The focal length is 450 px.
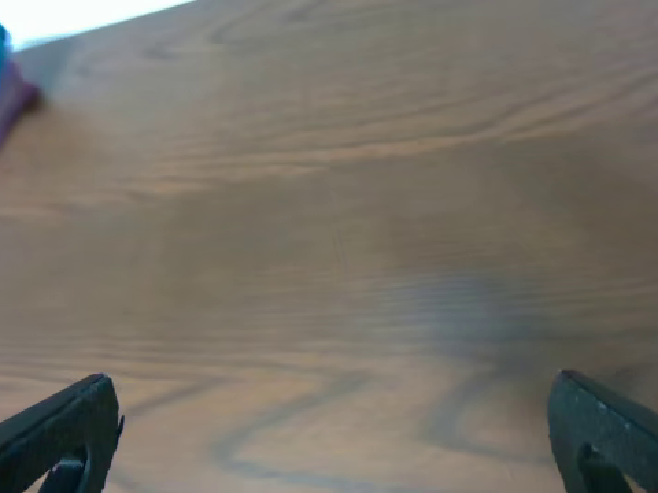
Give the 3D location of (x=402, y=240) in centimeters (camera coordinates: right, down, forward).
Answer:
(5.4, -0.5, 32.9)

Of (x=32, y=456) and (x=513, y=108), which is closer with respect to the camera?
(x=32, y=456)

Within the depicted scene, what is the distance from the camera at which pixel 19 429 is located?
71mm

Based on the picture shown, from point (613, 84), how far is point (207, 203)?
1.145 feet

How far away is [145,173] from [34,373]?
8.06 inches

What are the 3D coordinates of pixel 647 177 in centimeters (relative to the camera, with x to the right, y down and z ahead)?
(21.8, -4.7, 30.2)

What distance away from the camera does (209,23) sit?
21.99 inches

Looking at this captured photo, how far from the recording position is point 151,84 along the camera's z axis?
1.718ft

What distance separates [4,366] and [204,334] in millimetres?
185

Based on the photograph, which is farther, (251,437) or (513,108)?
(513,108)

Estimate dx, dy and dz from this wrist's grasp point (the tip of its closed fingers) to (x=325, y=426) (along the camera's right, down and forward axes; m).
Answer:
(-0.001, 0.078, 0.182)

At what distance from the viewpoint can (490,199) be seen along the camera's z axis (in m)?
0.33

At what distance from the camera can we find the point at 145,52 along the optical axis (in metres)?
0.56

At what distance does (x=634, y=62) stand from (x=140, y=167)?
45.2cm

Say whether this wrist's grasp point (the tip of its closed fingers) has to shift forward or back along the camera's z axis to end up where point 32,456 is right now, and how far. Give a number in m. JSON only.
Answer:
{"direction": "back", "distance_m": 0.022}

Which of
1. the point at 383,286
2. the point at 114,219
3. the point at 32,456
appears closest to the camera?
the point at 32,456

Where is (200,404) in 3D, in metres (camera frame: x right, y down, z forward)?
(-0.088, 0.109, 0.306)

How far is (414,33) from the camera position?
1.452 feet

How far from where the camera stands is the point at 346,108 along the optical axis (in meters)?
0.41

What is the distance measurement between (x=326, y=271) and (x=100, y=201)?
258mm

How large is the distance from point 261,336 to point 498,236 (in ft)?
0.60

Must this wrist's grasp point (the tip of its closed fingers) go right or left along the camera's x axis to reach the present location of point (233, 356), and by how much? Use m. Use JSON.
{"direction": "left", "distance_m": 0.067}

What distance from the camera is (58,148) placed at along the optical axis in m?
0.51

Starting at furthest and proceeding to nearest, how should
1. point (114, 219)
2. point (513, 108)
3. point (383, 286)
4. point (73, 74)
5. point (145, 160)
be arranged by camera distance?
point (73, 74), point (145, 160), point (114, 219), point (513, 108), point (383, 286)

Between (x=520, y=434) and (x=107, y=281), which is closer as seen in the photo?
(x=520, y=434)

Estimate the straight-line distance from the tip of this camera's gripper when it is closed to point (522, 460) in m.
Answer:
0.20

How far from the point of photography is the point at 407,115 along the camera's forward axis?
39.0 cm
